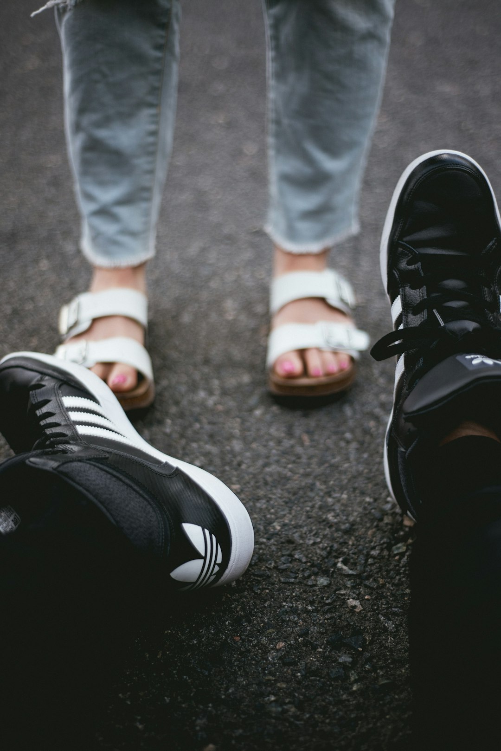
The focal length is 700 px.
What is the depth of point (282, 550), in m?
0.603
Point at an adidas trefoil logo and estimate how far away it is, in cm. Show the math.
Position in the image: (199, 565)
Endpoints: (194, 589), (204, 528)
Apparent size = sqrt((204 - 194)**2 + (589 - 528)**2) = 62 px
True size ~ 4.6 cm
Depth = focal length * true size / apparent size = 700 * 4.6 / 62 = 51.9 cm
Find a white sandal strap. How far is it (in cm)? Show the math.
Position in the image: (316, 339)
Endpoints: (268, 341), (368, 336)
Apparent size = sqrt((368 - 268)**2 + (341 - 336)**2) = 100 px
True size ~ 10.4 cm
Depth = focal length * true size / apparent size = 700 * 10.4 / 100 = 72.8 cm
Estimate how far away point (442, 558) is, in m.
0.489
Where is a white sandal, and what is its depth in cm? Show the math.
Position in the image: (314, 332)
Endpoints: (311, 395), (315, 272)
Apparent size = sqrt((315 - 311)**2 + (395 - 272)**2) = 123 px
True size ~ 12.9 cm
Depth = focal length * true size / apparent size = 700 * 12.9 / 123 = 73.4 cm
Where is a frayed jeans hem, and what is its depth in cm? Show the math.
Position in the image: (311, 245)
Endpoints: (273, 243), (357, 234)
Apparent size = sqrt((357 - 273)**2 + (243 - 234)**2) = 84 px
True size ~ 9.1 cm
Depth = focal length * true size / apparent size = 700 * 9.1 / 84 = 75.8 cm
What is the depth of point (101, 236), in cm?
70.9
